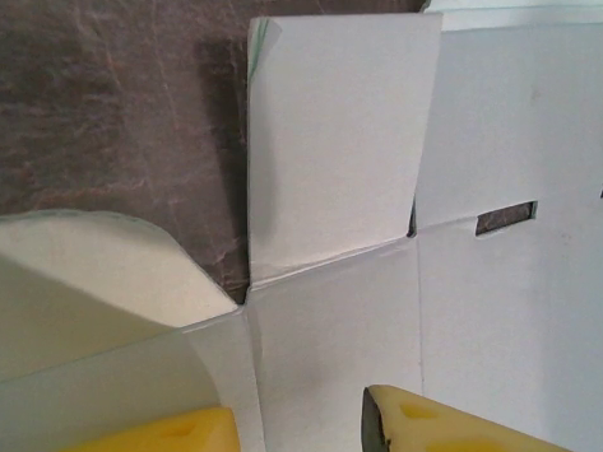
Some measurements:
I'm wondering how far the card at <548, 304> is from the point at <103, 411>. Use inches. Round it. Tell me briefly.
Close to 4 inches.

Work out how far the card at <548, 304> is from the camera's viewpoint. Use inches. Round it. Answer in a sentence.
It's about 5 inches away.

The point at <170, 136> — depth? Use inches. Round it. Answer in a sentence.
Its depth is about 3 inches.

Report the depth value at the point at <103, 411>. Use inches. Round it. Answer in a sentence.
The camera is 3 inches from the point at <103, 411>.

